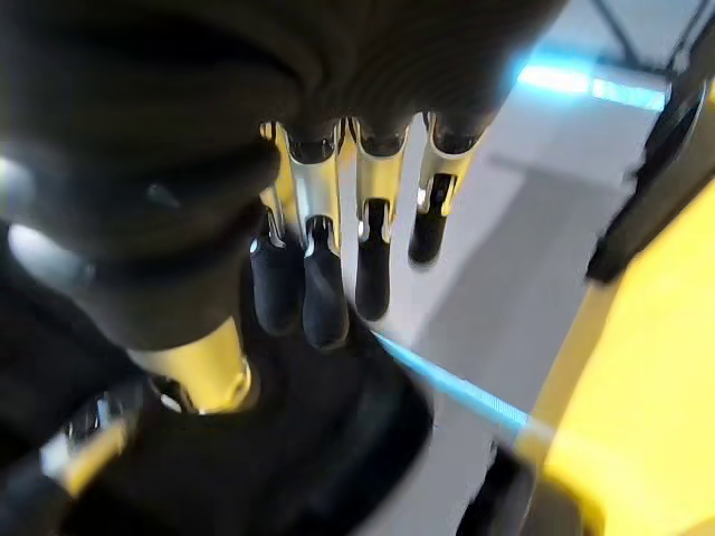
Please tell me the depth of point (65, 216) as seen from the camera. Roughly 4.6 centimetres.
distance from point (312, 72) to point (411, 353)? Roughly 90.1 centimetres.
Is point (312, 72) at a shallower depth than point (448, 377)? Return a boolean. True
For this image, determine the depth of point (238, 85). Roughly 4.7 centimetres.
What's the camera depth reading for point (470, 377)? Roughly 84.4 centimetres.
Identify whichever of point (421, 242) and point (411, 353) lies farther from the camera. Point (411, 353).
